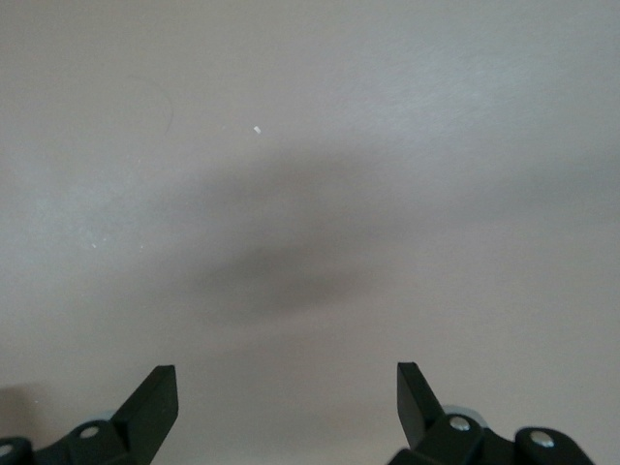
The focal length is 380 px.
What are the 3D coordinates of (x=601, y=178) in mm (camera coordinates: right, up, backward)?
(233, 45, -300)

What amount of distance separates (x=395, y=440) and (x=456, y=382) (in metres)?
0.091

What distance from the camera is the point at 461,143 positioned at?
12.05 inches

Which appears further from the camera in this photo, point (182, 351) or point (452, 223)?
point (182, 351)

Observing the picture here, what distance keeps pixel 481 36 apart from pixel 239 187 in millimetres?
230

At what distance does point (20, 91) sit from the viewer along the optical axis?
1.116ft

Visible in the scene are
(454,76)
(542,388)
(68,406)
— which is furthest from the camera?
(68,406)

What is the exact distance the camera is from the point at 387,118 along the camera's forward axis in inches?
12.14

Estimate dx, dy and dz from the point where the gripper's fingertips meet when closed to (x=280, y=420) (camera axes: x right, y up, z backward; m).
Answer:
(-0.023, -0.137, -0.229)

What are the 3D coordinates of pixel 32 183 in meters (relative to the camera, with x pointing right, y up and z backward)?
(-0.272, 0.049, -0.360)

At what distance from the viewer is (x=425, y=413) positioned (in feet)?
0.373

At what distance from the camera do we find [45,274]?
1.258 ft

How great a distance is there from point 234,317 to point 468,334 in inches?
8.75

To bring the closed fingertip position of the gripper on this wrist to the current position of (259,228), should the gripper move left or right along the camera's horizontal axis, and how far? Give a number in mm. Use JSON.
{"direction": "left", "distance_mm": 38}

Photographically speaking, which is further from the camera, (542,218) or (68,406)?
(68,406)

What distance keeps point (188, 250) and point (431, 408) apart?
291 millimetres

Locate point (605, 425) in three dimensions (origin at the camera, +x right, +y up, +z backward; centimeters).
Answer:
(27.6, -18.0, -35.0)

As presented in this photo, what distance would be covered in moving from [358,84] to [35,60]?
0.289 m

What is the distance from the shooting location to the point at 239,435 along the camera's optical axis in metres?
0.404

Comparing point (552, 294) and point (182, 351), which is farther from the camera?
point (182, 351)

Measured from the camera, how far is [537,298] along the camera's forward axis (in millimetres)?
330

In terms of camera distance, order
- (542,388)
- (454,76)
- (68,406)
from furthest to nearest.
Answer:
(68,406) → (542,388) → (454,76)

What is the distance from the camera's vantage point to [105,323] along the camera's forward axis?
1.277 ft

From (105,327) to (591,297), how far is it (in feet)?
1.535

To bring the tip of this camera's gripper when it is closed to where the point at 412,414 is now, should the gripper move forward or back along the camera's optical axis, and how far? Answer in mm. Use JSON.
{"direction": "back", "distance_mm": 39}

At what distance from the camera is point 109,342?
395 mm

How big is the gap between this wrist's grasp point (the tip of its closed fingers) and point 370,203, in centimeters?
19.4
